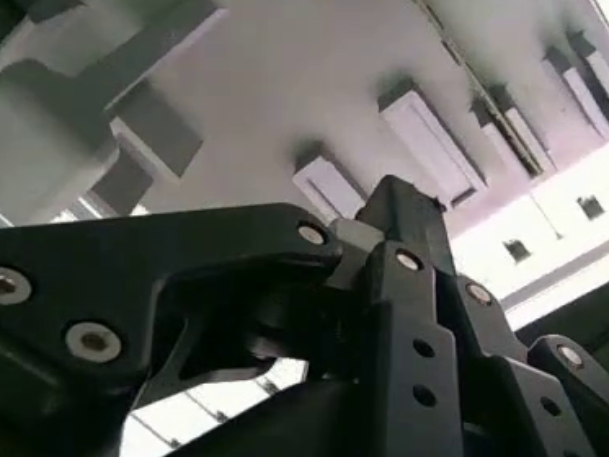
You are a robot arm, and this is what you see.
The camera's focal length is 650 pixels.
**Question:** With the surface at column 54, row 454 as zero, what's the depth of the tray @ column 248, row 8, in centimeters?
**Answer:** 18.6 centimeters.

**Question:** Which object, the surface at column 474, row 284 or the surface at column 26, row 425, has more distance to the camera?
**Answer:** The surface at column 474, row 284.

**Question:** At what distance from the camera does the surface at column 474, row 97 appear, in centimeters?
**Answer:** 26.7 centimeters.

